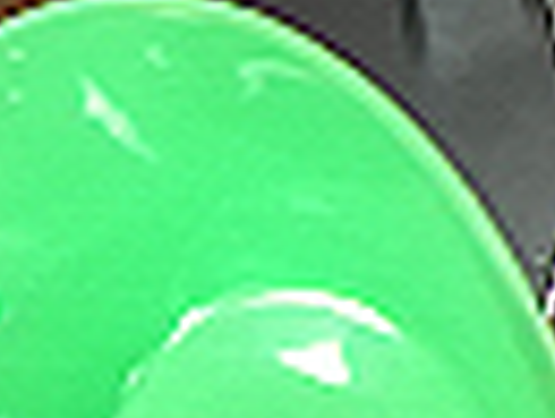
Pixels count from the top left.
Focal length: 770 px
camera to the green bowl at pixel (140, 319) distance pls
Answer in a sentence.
It's roughly 213 mm from the lens.
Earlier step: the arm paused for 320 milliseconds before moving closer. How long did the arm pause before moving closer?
The arm paused for 320 milliseconds.
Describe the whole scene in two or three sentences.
A shiny, rounded green object that looks like a bowl fills most of the blurry close-up. It has a paler rim and a curved ridge inside, with bright white reflections. A dark grey area shows behind it at the upper right.
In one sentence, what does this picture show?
The picture shows a blurry close-up of a glossy bright green bowl-like object against a dark grey background.
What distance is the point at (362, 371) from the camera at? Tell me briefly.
189 mm from the camera.
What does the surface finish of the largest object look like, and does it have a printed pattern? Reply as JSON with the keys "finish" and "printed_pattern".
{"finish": "glossy", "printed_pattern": false}
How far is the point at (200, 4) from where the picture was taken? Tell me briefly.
About 170 mm.
